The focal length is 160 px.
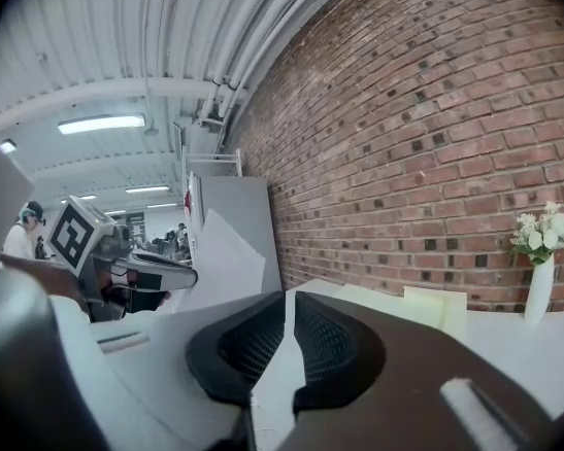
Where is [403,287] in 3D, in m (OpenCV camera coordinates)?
(0.483, 0.257, 0.501)

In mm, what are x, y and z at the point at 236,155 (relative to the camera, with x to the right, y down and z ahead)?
(-514, -774, 1619)

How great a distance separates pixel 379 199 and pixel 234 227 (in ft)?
2.862

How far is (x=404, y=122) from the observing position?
1.329ft

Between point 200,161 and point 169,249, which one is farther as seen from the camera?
point 169,249

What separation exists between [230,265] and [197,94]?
2027 millimetres

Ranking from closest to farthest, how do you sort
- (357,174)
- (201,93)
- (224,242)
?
(224,242), (357,174), (201,93)

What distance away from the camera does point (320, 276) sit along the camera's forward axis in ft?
3.014

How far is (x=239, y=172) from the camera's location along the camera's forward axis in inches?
63.68

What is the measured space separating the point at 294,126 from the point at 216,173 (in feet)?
3.641

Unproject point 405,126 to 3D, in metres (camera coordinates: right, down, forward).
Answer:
(0.449, -0.362, 0.407)

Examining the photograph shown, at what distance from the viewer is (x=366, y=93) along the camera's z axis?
489mm

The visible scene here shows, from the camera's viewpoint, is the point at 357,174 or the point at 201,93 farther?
the point at 201,93

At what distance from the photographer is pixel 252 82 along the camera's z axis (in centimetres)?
125.8

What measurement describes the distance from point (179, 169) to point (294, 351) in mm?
4183

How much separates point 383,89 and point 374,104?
7.6 cm

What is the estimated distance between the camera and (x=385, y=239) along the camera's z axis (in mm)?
559

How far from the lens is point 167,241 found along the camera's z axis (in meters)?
4.135

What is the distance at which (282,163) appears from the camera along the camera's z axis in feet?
3.577

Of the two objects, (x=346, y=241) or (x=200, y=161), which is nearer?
(x=346, y=241)

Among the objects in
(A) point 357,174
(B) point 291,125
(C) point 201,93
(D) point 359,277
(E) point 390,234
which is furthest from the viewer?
(C) point 201,93

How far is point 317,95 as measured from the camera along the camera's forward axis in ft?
2.326

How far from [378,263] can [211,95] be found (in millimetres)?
1989
